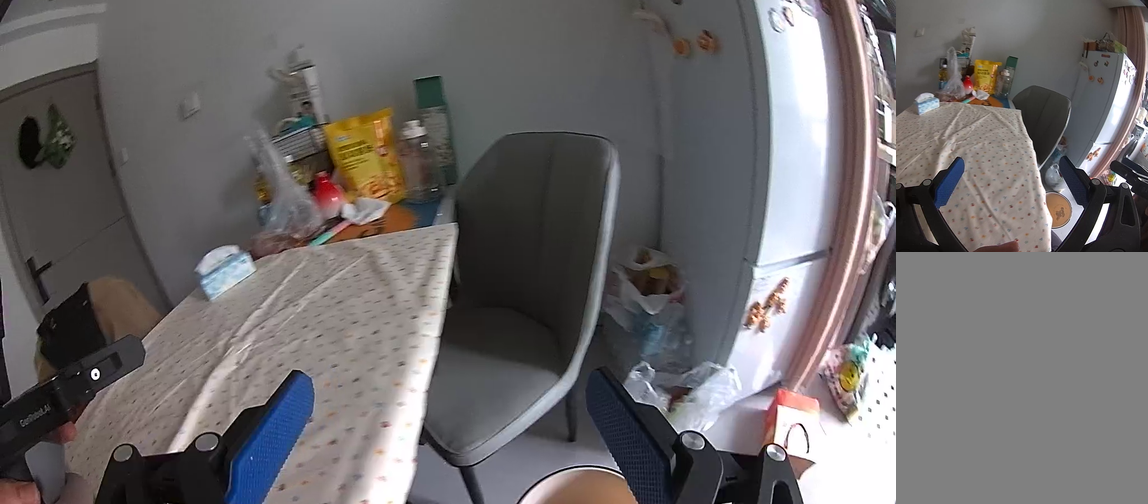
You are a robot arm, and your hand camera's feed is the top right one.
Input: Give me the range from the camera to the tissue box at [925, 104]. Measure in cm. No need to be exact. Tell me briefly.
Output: Depth: 45 cm.
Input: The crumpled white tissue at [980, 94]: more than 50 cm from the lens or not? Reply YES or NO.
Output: YES
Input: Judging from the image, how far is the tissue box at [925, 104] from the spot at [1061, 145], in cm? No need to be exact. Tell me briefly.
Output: Best guess: 122 cm.
